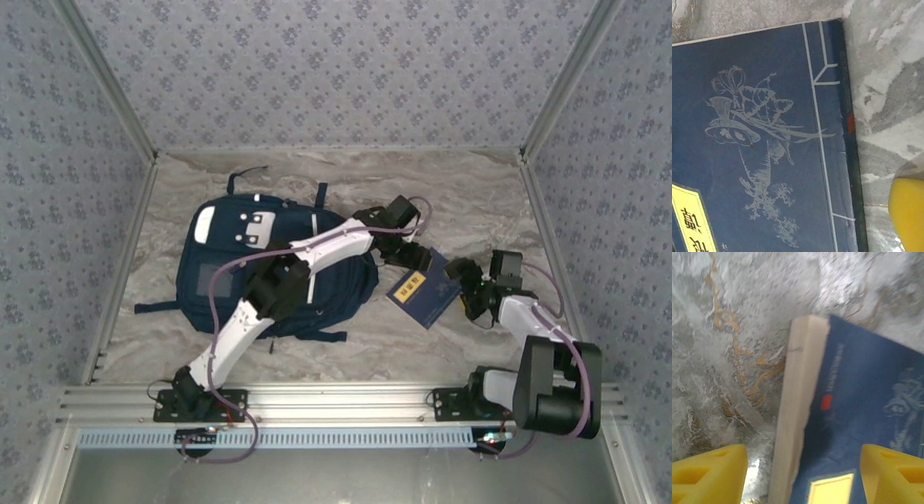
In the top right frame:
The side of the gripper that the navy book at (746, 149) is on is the left.
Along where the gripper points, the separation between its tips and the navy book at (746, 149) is 2.1 cm.
